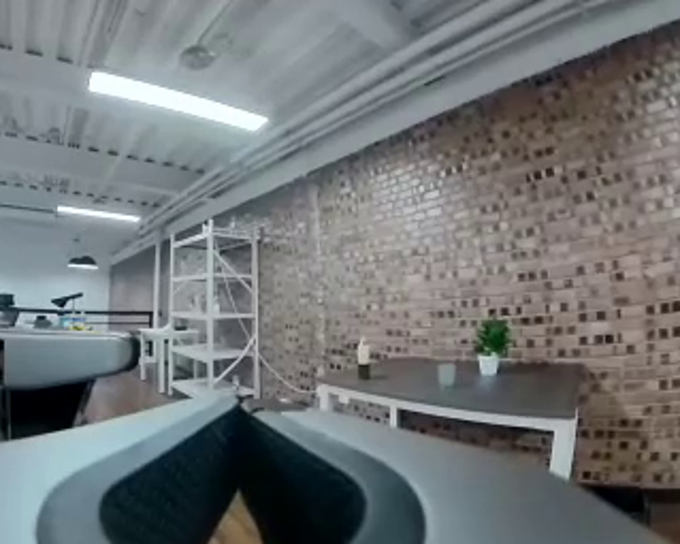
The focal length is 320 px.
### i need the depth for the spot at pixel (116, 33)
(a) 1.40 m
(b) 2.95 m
a

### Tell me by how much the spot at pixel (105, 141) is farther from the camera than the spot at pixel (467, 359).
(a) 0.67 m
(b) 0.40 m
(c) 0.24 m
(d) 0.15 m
a

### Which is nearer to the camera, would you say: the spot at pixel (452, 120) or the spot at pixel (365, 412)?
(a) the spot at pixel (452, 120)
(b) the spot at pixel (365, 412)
a

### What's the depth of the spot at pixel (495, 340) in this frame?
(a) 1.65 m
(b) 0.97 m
a

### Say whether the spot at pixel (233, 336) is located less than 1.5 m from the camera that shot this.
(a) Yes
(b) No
b

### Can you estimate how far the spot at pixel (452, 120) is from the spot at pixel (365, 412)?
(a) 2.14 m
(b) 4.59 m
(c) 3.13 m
a

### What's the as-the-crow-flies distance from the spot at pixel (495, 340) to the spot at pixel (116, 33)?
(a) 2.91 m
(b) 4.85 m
a

